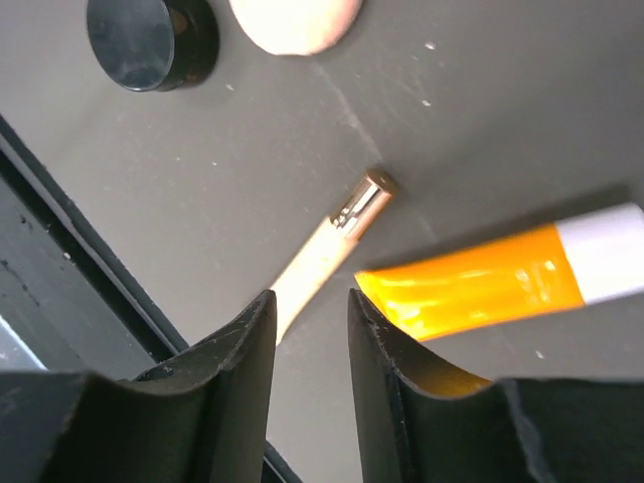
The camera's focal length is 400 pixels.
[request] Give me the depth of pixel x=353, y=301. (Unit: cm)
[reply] 13.0 cm
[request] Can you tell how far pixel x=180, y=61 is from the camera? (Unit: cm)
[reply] 16.4 cm
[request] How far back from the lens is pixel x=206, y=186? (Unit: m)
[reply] 0.215 m
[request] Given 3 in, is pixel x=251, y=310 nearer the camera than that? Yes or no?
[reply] no
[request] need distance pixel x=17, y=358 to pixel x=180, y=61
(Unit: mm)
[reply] 334 mm
